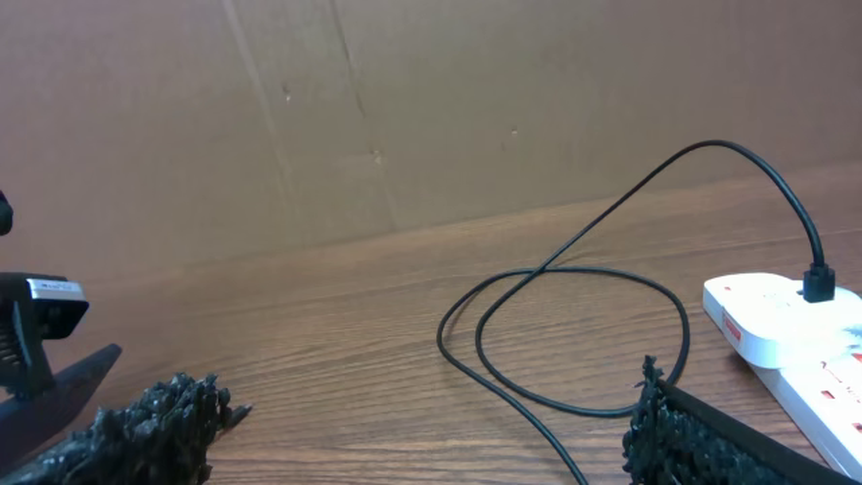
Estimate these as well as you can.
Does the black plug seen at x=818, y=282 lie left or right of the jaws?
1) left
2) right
2
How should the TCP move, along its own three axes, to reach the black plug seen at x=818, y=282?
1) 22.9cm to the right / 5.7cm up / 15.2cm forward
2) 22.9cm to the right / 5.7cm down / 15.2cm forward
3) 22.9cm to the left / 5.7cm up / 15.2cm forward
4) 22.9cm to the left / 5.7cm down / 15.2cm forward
2
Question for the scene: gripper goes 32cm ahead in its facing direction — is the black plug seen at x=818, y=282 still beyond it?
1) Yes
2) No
2
